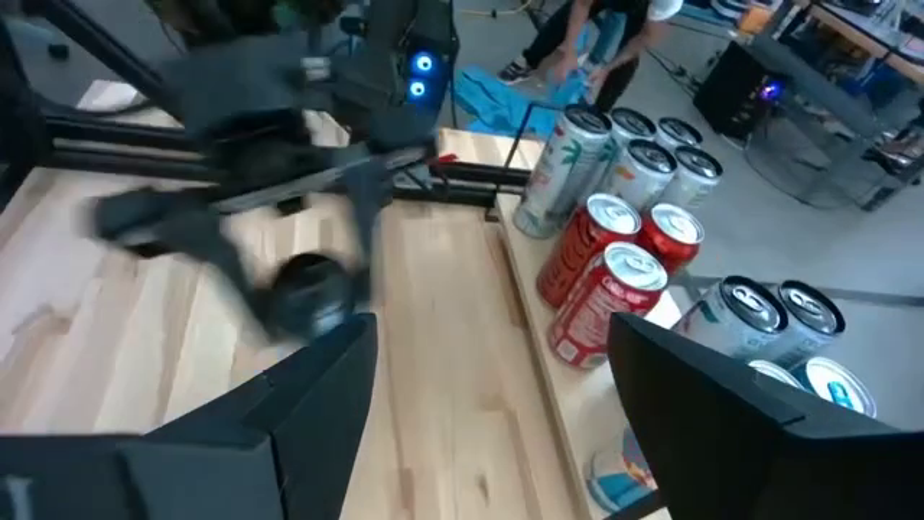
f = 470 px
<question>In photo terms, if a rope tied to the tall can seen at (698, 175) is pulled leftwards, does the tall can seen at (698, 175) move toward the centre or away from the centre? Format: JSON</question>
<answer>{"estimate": "toward the centre"}</answer>
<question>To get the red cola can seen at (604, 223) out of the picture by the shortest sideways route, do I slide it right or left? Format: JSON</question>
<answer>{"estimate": "right"}</answer>
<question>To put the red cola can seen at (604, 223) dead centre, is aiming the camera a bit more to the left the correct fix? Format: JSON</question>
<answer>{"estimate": "no"}</answer>
